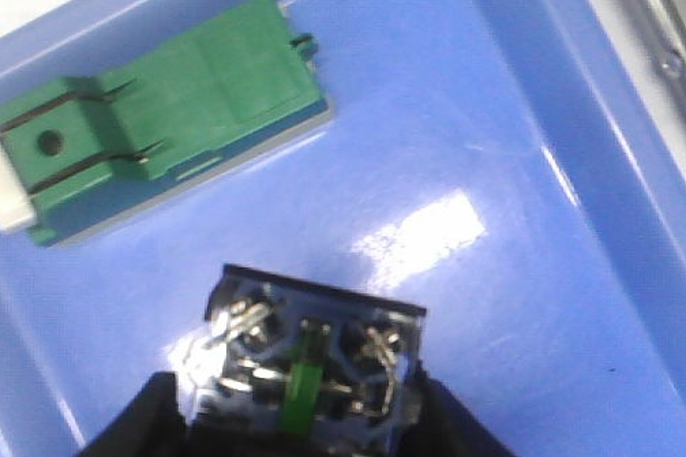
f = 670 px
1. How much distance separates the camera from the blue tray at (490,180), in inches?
9.9in
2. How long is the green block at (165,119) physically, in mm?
104mm
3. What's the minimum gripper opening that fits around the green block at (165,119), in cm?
4.6cm
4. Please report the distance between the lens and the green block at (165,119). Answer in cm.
22.7cm
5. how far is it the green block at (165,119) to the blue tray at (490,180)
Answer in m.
0.121m
